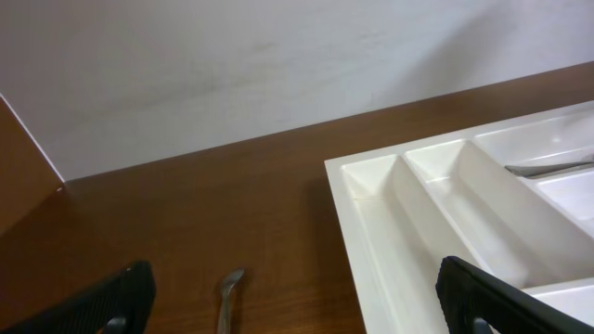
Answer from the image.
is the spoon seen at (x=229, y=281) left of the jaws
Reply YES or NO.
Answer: YES
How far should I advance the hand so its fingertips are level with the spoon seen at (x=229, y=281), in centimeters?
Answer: The spoon seen at (x=229, y=281): 16 cm.
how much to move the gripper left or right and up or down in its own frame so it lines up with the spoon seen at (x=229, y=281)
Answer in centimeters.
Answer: You'd move 7 cm to the left and 17 cm down.
